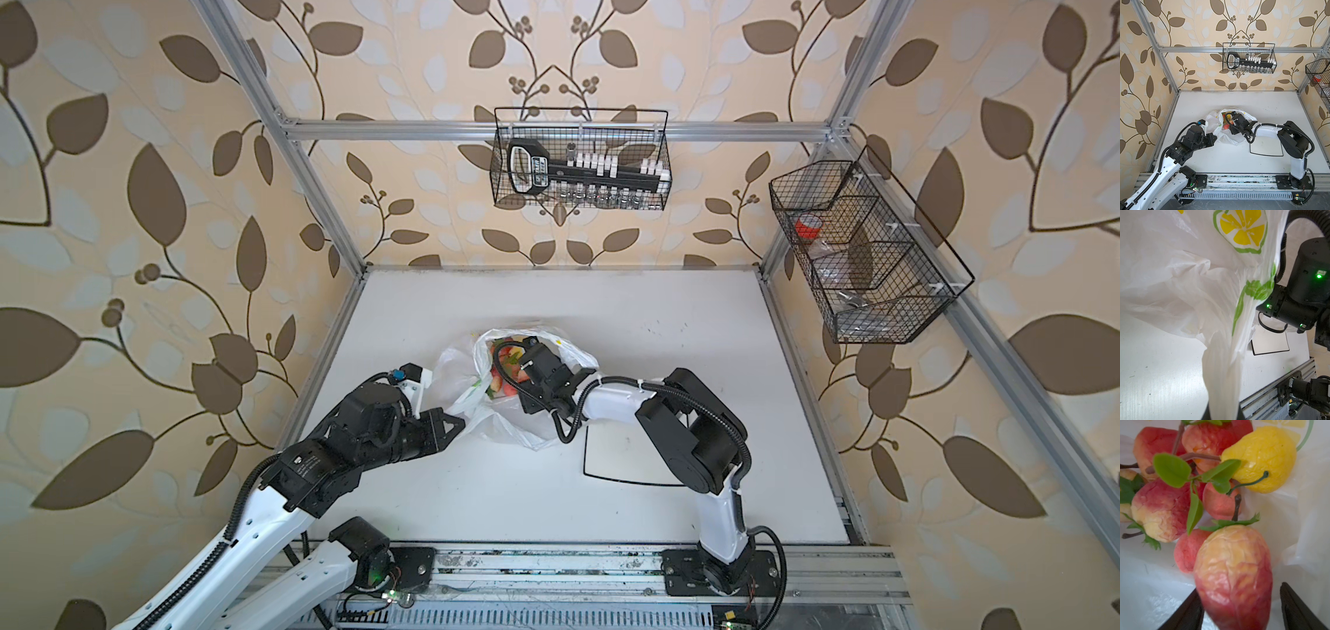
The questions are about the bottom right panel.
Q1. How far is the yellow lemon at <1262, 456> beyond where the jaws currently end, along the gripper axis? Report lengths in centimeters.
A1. 4.6

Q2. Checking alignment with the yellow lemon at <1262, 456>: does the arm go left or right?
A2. right

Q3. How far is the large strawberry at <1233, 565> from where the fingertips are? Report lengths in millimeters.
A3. 38

